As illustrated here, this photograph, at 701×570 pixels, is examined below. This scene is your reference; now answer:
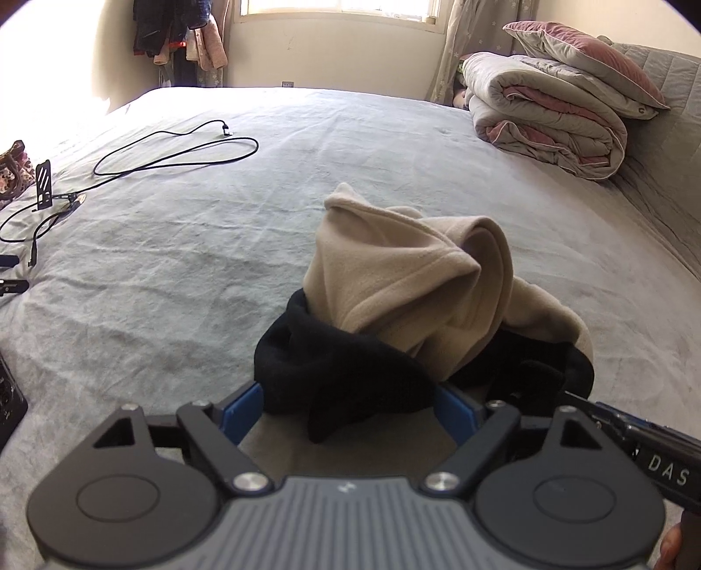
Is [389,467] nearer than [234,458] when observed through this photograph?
No

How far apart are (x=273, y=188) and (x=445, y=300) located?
0.346 meters

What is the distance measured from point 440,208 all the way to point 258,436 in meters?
0.379

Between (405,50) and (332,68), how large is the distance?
1.687ft

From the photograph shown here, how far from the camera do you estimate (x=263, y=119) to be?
2.326ft

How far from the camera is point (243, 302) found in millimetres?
275

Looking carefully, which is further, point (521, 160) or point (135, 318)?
point (521, 160)

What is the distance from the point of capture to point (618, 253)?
1.385ft

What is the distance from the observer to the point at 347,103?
891mm

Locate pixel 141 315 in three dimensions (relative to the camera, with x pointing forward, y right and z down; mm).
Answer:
(250, -181, 5)

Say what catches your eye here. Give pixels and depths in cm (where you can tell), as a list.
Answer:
- grey bed (175, 272): 29.3 cm
- small black stand (44, 184)
- black cable (175, 154)
- floral bag (15, 171)
- folded quilt (548, 123): 66.8 cm

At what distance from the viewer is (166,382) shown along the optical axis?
0.211 metres

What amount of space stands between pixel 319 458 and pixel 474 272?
0.469 feet

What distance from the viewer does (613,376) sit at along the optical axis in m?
0.247

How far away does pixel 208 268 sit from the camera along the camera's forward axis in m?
0.300

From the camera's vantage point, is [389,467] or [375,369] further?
[389,467]

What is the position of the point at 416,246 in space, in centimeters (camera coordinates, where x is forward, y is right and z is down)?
(16.9, 3.7, -3.3)

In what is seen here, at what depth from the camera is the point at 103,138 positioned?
0.672m
